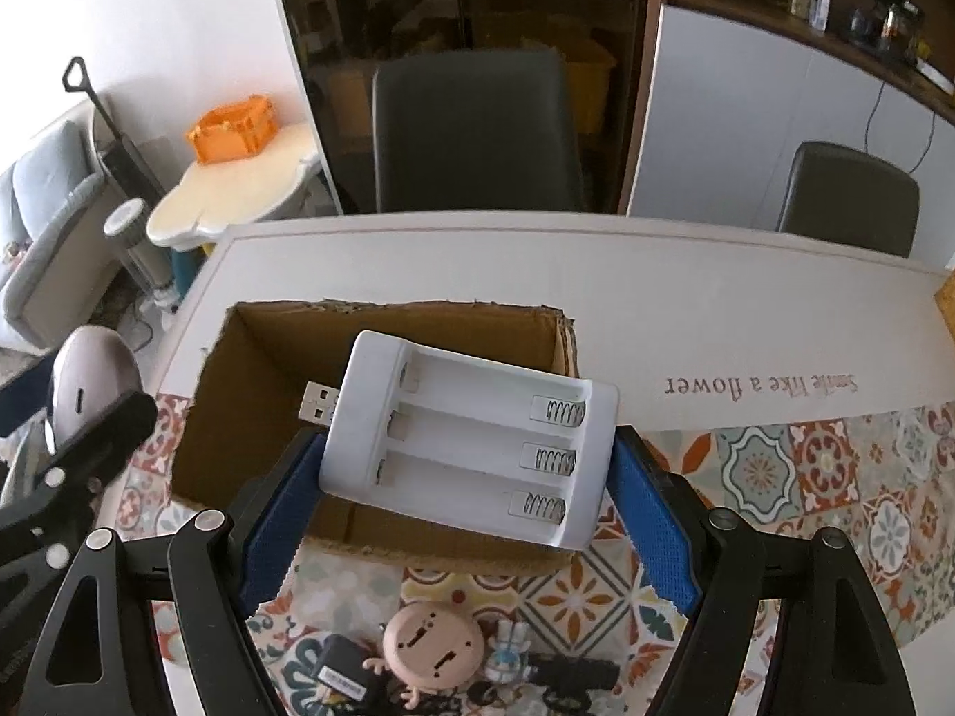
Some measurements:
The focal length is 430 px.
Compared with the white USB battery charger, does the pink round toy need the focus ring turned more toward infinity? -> yes
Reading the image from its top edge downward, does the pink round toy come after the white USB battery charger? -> yes
